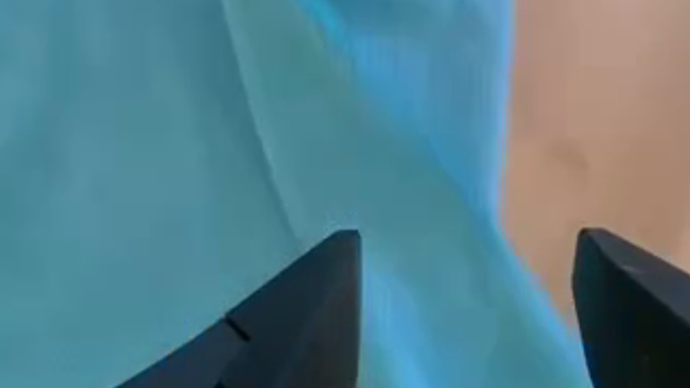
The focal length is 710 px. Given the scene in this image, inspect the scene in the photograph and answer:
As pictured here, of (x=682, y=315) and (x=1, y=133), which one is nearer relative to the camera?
(x=682, y=315)

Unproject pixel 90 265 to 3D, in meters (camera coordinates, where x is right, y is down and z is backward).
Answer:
(-0.076, 0.021, -0.219)

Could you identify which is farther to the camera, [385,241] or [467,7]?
[467,7]

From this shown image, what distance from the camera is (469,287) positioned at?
0.778 ft

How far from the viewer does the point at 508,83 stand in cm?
26.7

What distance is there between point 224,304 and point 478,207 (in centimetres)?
9.2

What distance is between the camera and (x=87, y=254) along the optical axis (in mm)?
220

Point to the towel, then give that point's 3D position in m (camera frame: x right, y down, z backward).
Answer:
(24,100), at (-0.102, -0.030, -0.232)

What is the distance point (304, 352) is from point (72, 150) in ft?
0.594

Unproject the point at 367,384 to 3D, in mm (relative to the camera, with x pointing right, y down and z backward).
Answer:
(8, 59, -221)

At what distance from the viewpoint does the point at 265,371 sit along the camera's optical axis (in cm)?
6.6

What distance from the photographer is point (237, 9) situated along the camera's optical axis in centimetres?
25.6

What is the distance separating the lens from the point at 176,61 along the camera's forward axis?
0.245 m

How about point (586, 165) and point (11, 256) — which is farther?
point (586, 165)

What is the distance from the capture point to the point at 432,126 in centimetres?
25.4

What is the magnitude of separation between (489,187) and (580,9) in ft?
0.317

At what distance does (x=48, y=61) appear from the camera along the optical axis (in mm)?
238

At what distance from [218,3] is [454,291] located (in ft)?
0.436
